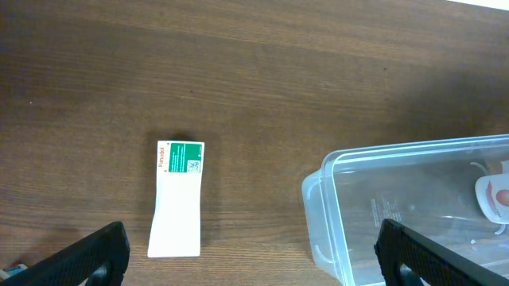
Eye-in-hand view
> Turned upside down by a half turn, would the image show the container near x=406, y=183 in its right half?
no
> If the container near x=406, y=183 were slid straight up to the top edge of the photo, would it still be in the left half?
no
